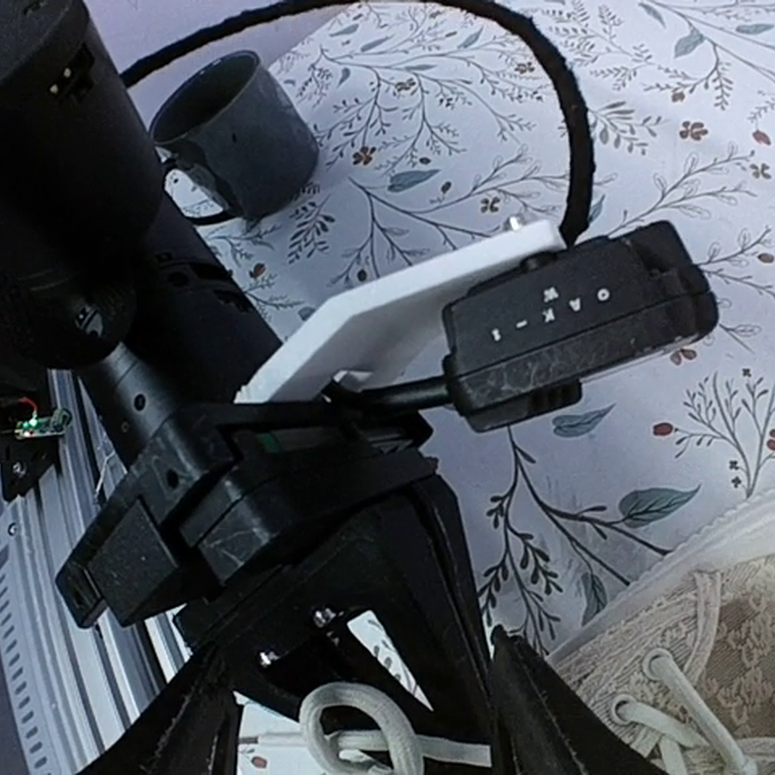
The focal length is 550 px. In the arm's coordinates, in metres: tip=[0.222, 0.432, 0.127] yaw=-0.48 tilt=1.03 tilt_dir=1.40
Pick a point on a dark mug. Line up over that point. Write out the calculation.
Dark mug: pixel (228, 128)
Spot straight below the gripper: (396, 665)
Offset right in the image ≈ -0.098 m
Offset up in the image ≈ 0.278 m
Image right, in the arm's axes = (cos(yaw), sin(yaw)) = (cos(-0.48), sin(-0.48)) = (0.887, -0.462)
Image up, in the arm's axes = (-sin(yaw), cos(yaw)) = (0.462, 0.887)
Move = offset right * image right + offset up * image up = -0.098 * (0.887, -0.462) + 0.278 * (0.462, 0.887) = (0.042, 0.292) m
New position = tip + move = (0.222, 0.432) + (0.042, 0.292) = (0.264, 0.724) m
Distance to move = sqrt(0.042^2 + 0.292^2) = 0.295 m
Lined up before moving (within 0.02 m)? 0.295 >= 0.02, so no
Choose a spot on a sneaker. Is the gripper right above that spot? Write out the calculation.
Sneaker: pixel (727, 666)
Spot straight below the gripper: (396, 665)
Offset right in the image ≈ 0.079 m
Offset up in the image ≈ -0.014 m
Image right, in the arm's axes = (cos(yaw), sin(yaw)) = (cos(-0.48), sin(-0.48)) = (0.887, -0.462)
Image up, in the arm's axes = (-sin(yaw), cos(yaw)) = (0.462, 0.887)
Move = offset right * image right + offset up * image up = 0.079 * (0.887, -0.462) + (-0.014) * (0.462, 0.887) = (0.064, -0.049) m
New position = tip + move = (0.222, 0.432) + (0.064, -0.049) = (0.286, 0.383) m
Distance to move = sqrt(0.064^2 + (-0.049)^2) = 0.081 m
Lined up (within 0.02 m)? 0.081 >= 0.02, so no
